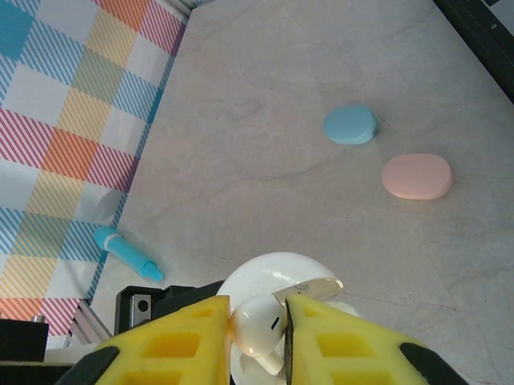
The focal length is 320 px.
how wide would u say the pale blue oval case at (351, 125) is 6.0 cm
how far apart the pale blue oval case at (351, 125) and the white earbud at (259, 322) 30.3 cm
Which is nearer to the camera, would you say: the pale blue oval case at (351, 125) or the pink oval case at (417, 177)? the pink oval case
